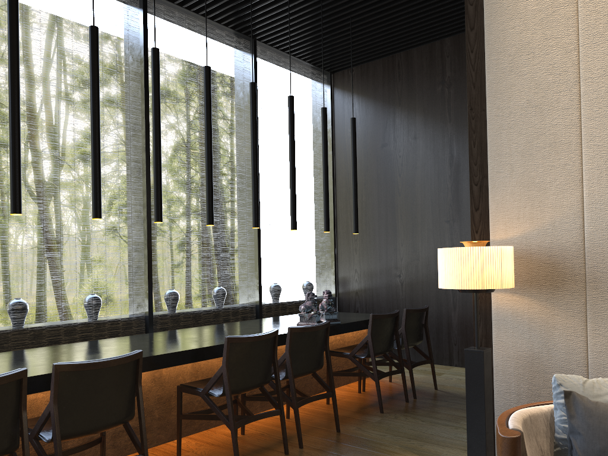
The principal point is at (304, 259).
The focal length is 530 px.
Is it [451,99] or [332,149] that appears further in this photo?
[332,149]

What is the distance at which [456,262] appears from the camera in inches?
102

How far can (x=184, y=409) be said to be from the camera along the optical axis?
12.7 feet

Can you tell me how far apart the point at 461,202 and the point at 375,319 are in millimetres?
2431

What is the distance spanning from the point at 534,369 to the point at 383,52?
16.7ft

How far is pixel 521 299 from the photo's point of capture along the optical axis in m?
2.84

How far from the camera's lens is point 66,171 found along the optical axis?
17662 mm

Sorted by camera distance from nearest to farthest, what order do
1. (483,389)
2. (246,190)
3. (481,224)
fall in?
(483,389)
(481,224)
(246,190)

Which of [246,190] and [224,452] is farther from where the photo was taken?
[246,190]

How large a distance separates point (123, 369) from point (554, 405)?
80.3 inches

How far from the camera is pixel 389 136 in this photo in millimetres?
6808

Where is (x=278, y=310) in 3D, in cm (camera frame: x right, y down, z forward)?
(-32, 63, 653)

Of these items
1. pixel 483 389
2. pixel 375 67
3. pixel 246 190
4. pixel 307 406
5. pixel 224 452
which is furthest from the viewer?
pixel 375 67

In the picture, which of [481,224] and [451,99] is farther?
[451,99]

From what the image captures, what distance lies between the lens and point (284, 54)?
263 inches

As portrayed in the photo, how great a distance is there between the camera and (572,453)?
2.12 metres

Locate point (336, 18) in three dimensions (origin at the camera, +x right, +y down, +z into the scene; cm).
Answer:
(36, -266, 580)

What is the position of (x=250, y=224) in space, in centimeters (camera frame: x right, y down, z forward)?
(-63, -41, 619)

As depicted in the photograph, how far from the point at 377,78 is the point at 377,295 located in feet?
9.37

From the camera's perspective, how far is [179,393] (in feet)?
11.3

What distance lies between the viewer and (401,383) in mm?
5435

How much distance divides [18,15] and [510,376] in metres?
3.48

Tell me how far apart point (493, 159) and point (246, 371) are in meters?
1.95
